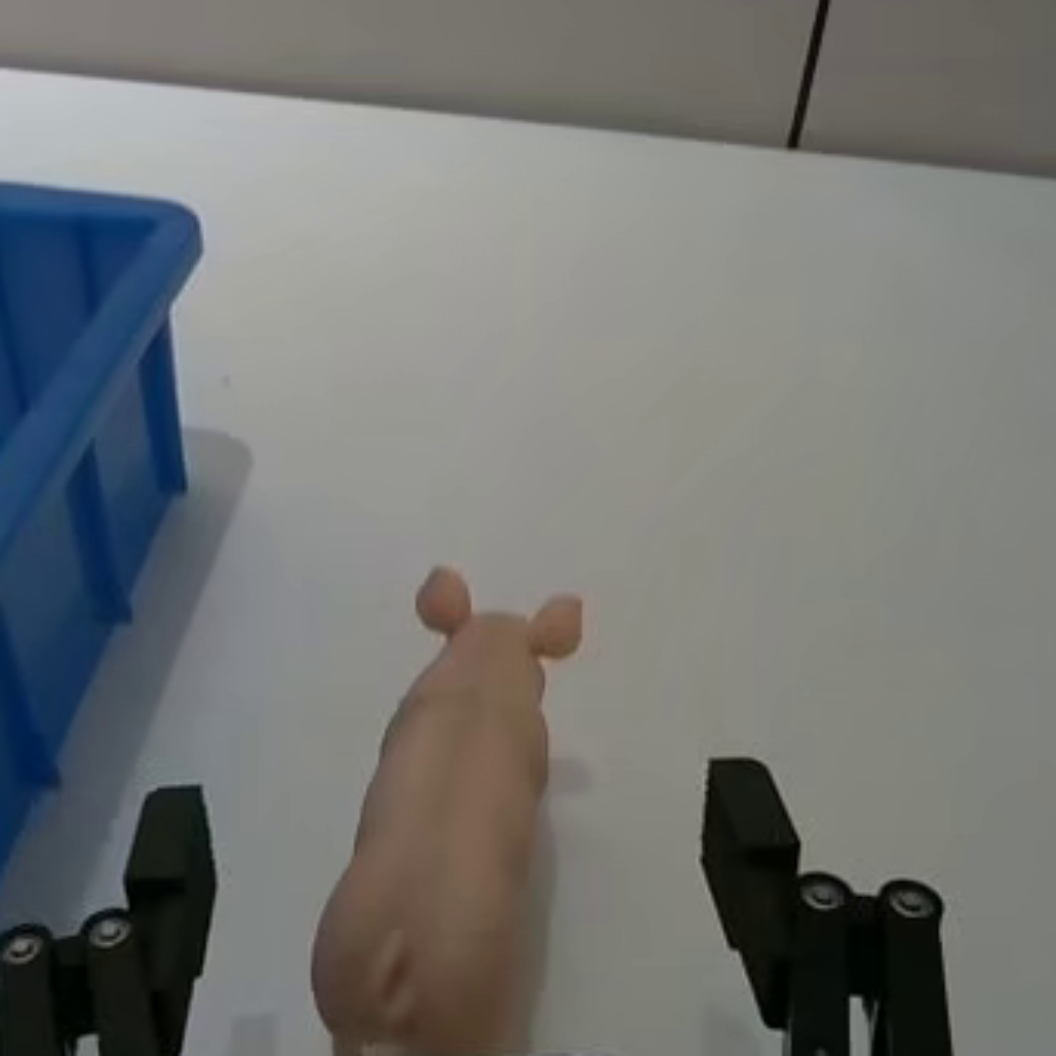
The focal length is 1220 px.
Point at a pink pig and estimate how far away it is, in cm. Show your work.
Location: (444, 780)
Opposite edges: (361, 815), (544, 840)
Size in the image = sqrt((544 - 361)^2 + (840 - 815)^2) = 185 px
Physical size: about 2.9 cm
Distance = focal length * physical size / size in the image = 1220 * 2.9 / 185 = 19.1 cm
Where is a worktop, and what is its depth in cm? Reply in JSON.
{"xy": [1042, 466], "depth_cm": 33.2}
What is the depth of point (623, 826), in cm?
24.0
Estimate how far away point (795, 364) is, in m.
0.36
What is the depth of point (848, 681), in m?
0.27
